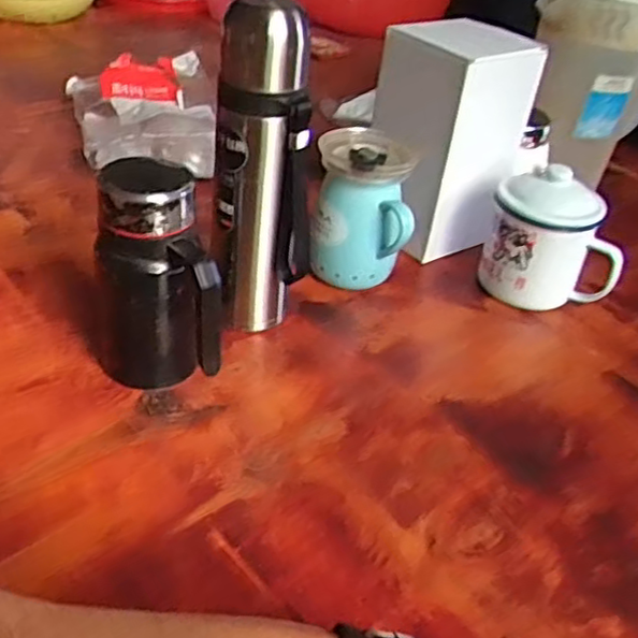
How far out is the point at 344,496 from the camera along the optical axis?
19.12 inches

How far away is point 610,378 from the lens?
0.63 metres

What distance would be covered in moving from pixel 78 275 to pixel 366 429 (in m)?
0.30

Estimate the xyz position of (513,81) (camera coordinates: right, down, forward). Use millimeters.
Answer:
(181, -221, 699)

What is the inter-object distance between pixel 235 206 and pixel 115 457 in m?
0.20

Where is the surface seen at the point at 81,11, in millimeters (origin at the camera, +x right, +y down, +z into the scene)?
(-421, -544, 1317)

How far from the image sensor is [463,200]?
0.72 m

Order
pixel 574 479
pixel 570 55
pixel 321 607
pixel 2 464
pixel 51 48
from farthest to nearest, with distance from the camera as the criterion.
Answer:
pixel 51 48, pixel 570 55, pixel 574 479, pixel 2 464, pixel 321 607

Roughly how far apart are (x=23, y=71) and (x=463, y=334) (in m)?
0.79

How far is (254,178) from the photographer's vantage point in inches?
21.65

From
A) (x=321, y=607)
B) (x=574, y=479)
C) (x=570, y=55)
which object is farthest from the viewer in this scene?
(x=570, y=55)

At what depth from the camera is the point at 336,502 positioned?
482 millimetres

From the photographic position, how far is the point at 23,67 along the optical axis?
1.10 metres

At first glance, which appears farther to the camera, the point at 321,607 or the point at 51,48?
the point at 51,48

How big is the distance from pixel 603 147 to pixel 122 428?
58.0cm

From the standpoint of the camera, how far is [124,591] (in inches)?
16.04

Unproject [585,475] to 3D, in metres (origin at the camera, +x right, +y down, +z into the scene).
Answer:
(0.191, 0.112, 0.534)

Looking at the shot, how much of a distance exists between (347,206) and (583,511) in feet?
1.00

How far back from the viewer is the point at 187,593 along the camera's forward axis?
415 millimetres

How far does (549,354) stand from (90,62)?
2.725ft

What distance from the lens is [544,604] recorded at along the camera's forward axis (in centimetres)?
43.9

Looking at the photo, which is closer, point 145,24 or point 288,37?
point 288,37

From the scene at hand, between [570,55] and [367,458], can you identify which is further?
[570,55]
